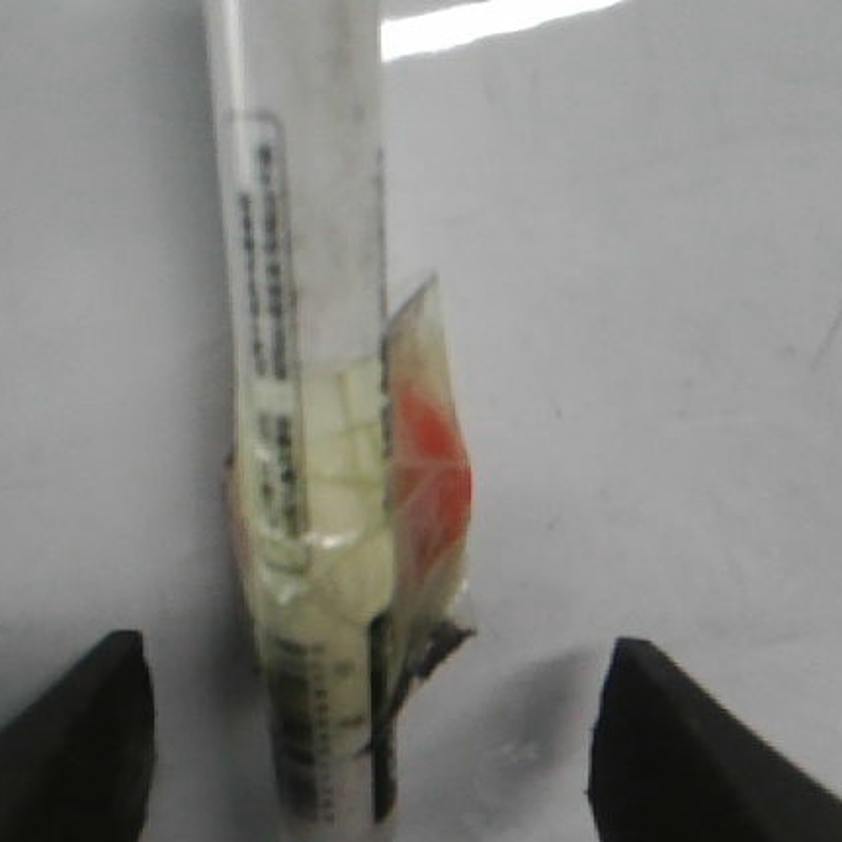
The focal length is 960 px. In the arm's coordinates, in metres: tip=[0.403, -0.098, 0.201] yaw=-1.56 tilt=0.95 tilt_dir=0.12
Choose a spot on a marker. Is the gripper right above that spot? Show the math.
Marker: pixel (307, 452)
Spot straight below the gripper: (374, 703)
Error right in the picture: about -0.003 m
Error up in the picture: about 0.013 m
Picture right, in the arm's axes = (cos(yaw), sin(yaw)) = (cos(-1.56), sin(-1.56)) = (0.011, -1.000)
Picture up, in the arm's axes = (-sin(yaw), cos(yaw)) = (1.000, 0.011)
Move = error right * picture right + error up * picture up = -0.003 * (0.011, -1.000) + 0.013 * (1.000, 0.011) = (0.013, 0.003) m
Goal = tip + move = (0.403, -0.098) + (0.013, 0.003) = (0.416, -0.095) m
Distance to move = sqrt(0.013^2 + 0.003^2) = 0.013 m
Lined up (within 0.02 m)? 0.013 < 0.02, so yes
